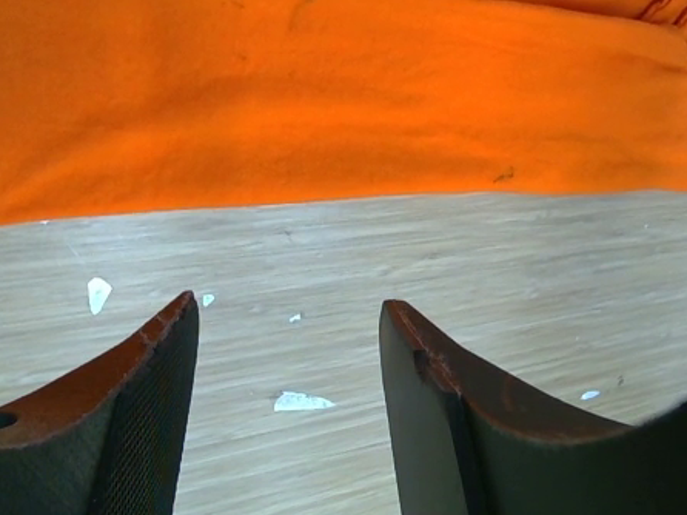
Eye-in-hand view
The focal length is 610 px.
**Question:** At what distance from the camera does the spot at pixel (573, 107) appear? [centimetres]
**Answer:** about 30.3 cm

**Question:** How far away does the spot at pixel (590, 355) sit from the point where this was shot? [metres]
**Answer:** about 0.415 m

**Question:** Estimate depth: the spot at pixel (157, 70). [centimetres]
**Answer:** about 21.4 cm

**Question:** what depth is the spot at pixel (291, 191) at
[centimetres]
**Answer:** about 25.9 cm

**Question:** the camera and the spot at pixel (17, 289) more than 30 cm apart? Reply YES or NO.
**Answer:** NO

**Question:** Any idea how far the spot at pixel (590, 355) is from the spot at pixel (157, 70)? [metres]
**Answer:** about 0.334 m

